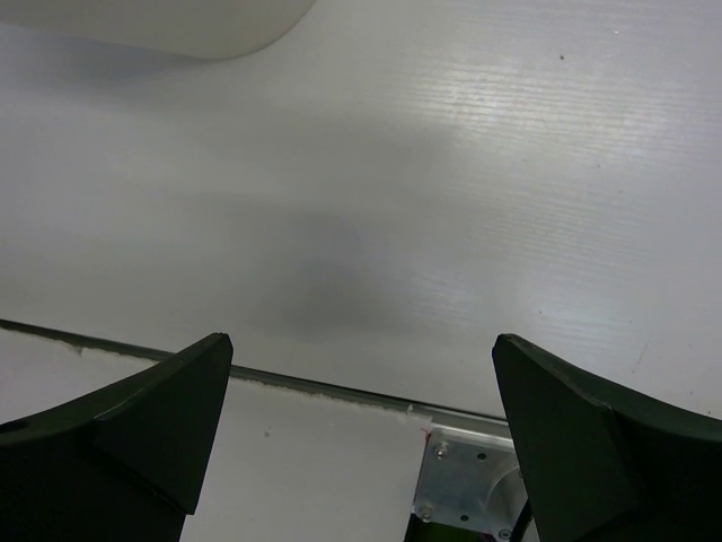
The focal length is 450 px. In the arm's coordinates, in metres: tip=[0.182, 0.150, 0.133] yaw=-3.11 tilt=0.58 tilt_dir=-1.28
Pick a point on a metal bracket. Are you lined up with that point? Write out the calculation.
Metal bracket: at (469, 488)
Spot straight below the gripper: (400, 242)
Error right in the picture ~ 0.053 m
Error up in the picture ~ -0.166 m
Picture right, in the arm's axes = (cos(yaw), sin(yaw)) = (cos(-3.11), sin(-3.11)) = (-1.000, -0.032)
Picture up, in the arm's axes = (-sin(yaw), cos(yaw)) = (0.032, -1.000)
Move = error right * picture right + error up * picture up = 0.053 * (-1.000, -0.032) + (-0.166) * (0.032, -1.000) = (-0.058, 0.164) m
Target = tip + move = (0.182, 0.150) + (-0.058, 0.164) = (0.124, 0.314) m
Distance to move = sqrt((-0.058)**2 + 0.164**2) = 0.174 m
Lined up (within 0.02 m)? 0.174 >= 0.02, so no
